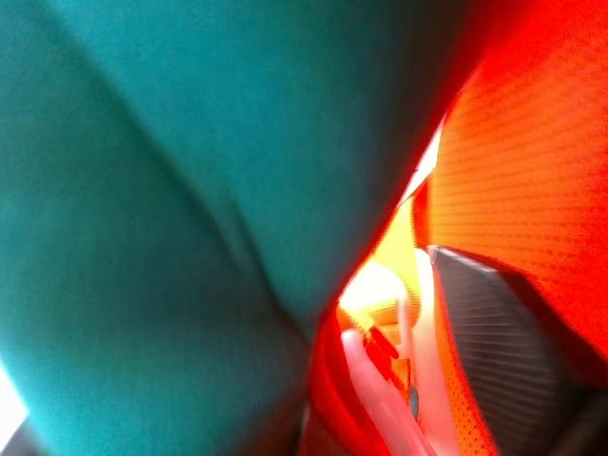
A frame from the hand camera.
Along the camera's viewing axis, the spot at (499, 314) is 7.3 cm out.
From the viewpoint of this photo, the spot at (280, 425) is 6.5 cm away.
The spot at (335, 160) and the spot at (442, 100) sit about 2.7 cm from each other.
